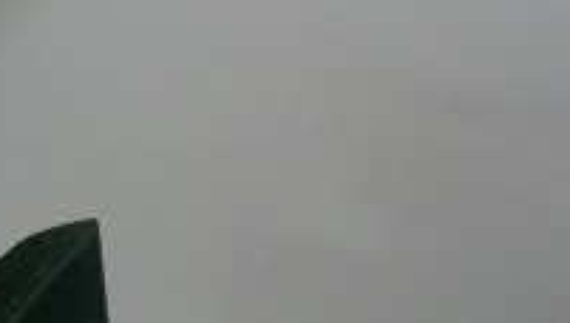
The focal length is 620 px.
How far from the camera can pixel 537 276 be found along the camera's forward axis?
18.5 cm

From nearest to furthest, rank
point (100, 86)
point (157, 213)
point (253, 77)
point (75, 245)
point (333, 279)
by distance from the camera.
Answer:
1. point (75, 245)
2. point (333, 279)
3. point (157, 213)
4. point (253, 77)
5. point (100, 86)

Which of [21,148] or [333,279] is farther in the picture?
[21,148]

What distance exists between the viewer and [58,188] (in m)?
0.255

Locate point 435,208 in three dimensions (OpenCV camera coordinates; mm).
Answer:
(51, 16, 207)

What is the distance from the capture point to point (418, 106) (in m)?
0.233

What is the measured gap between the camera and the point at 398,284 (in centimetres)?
19.4

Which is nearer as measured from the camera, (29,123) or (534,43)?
(534,43)

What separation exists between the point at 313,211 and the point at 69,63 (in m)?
0.152

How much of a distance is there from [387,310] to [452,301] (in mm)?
20

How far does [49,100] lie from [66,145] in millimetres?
32

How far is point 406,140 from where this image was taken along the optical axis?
0.740 ft

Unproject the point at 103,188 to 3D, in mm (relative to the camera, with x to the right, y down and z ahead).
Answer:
(-73, 11, 248)

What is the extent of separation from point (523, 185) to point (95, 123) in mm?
177

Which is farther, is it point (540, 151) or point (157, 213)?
point (157, 213)

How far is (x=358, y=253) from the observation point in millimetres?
204

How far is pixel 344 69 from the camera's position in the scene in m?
0.253

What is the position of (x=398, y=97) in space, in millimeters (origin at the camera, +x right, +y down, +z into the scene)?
(43, -24, 238)

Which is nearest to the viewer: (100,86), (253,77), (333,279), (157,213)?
(333,279)

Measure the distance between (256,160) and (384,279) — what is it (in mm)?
71

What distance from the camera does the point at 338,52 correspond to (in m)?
0.259

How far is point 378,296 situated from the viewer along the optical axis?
0.194m
